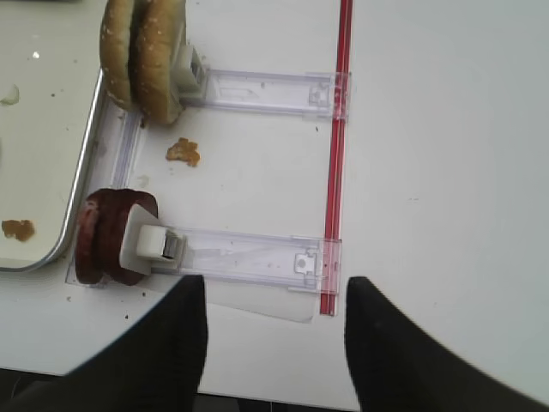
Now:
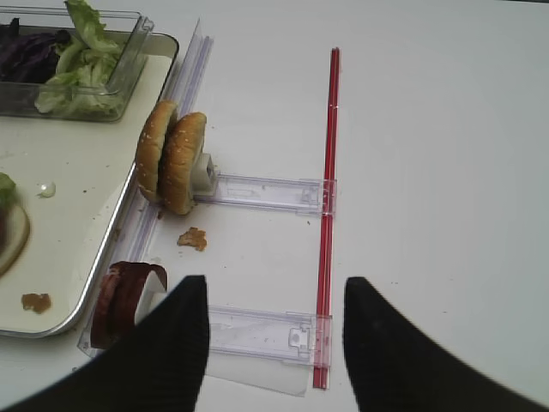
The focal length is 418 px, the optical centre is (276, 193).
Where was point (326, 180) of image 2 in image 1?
[338, 73]
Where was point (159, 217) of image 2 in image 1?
[142, 126]
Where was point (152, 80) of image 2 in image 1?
out of view
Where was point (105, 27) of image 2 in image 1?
out of view
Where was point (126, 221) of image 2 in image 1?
[105, 131]
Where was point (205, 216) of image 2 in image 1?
[196, 124]
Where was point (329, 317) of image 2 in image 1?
[339, 241]
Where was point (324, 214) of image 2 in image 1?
[336, 118]
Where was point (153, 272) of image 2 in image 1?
[136, 205]
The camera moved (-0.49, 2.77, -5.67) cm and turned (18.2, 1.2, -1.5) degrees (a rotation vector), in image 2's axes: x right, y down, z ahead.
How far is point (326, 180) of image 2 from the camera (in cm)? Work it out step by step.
In image 1: (338, 73)
Lens distortion: small
Corrected for the turn = (338, 73) rotated by (-18.2, -1.2, 1.5) degrees = (328, 211)
Parallax in y = 211 - 180 = 31 px
Pixels from centre = 211 - 193 = 18 px
Depth = (focal length * move down - pixels from centre * move ahead) / parallax = (418 * 2.77 - 18 * (-5.67)) / 31 = (1157.86 - (-102.06)) / 31 = 1259.92 / 31 = 40.6 cm
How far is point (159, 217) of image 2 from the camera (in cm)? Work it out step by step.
In image 1: (142, 126)
Lens distortion: small
Corrected for the turn = (142, 126) rotated by (-18.2, -1.2, 1.5) degrees = (132, 256)
Parallax in y = 256 - 217 = 39 px
Pixels from centre = 256 - 193 = 63 px
Depth = (focal length * move down - pixels from centre * move ahead) / parallax = (418 * 2.77 - 63 * (-5.67)) / 39 = (1157.86 - (-357.21)) / 39 = 1515.07 / 39 = 38.8 cm
